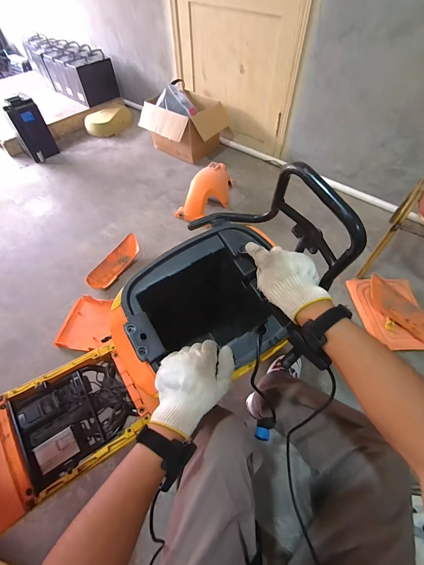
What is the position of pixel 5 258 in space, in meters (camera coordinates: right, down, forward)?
(-1.119, -0.128, 1.416)

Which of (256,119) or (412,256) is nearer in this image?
(412,256)

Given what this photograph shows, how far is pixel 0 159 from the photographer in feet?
6.192

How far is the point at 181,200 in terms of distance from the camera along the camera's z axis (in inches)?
64.78

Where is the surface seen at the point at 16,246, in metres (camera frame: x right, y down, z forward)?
(-1.078, -0.199, 1.445)

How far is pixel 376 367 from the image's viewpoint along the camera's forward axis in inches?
11.79

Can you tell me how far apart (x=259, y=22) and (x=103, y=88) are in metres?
1.390

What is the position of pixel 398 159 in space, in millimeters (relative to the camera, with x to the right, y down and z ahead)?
(972, -643, 1369)

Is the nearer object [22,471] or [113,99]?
[22,471]

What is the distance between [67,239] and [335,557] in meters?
1.600

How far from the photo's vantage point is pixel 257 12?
132.4 cm

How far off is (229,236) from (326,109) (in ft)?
4.457

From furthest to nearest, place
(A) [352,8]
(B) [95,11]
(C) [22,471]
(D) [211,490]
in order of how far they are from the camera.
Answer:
(B) [95,11]
(A) [352,8]
(C) [22,471]
(D) [211,490]

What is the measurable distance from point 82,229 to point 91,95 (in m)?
1.347

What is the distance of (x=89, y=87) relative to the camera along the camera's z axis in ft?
6.690

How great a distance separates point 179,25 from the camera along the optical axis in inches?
63.86

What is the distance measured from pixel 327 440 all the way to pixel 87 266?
126.1 centimetres

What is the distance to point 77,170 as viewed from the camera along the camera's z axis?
1.808 meters

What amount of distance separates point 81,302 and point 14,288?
0.385m

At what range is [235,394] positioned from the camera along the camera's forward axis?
953 mm

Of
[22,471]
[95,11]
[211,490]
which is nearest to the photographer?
[211,490]

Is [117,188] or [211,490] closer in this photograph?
[211,490]

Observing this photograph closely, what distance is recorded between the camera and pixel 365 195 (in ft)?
5.022
